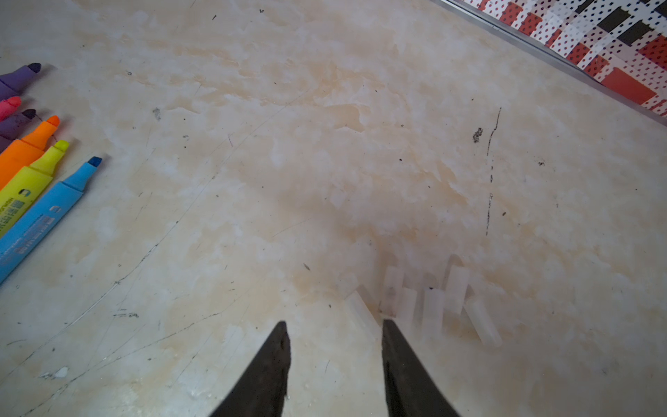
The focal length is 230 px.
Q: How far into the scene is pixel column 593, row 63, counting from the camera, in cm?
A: 32.9 cm
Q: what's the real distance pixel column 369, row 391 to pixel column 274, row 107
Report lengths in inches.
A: 9.5 in
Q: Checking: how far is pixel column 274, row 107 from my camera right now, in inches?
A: 8.9 in
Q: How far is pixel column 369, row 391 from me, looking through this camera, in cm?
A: 17.9 cm
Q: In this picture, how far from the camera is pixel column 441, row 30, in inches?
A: 11.3 in
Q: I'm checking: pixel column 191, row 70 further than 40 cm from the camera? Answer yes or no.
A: no
